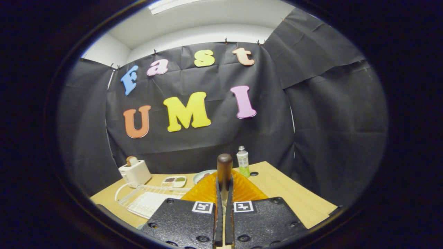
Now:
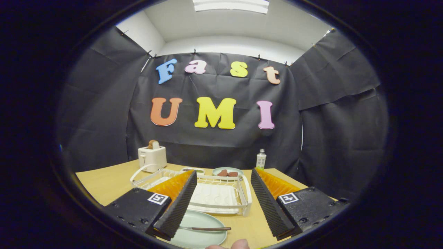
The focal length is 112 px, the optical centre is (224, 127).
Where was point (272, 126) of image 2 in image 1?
[253, 113]
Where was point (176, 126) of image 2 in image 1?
[151, 135]
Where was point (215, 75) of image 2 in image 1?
[178, 71]
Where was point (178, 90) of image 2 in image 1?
[144, 97]
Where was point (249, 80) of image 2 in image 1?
[218, 67]
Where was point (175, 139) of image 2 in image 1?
[154, 148]
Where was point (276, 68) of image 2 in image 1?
[247, 49]
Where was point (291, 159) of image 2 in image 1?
[284, 146]
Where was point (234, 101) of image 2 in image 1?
[203, 94]
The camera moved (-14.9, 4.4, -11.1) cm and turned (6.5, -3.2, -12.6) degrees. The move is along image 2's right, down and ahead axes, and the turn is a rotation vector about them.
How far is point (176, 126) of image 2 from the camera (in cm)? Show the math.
In image 1: (151, 135)
Lens distortion: too large to triangulate
Depth by eye ≈ 91.2 cm
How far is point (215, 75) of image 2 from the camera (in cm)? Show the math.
In image 1: (178, 71)
Lens distortion: too large to triangulate
Depth by eye ≈ 102.1 cm
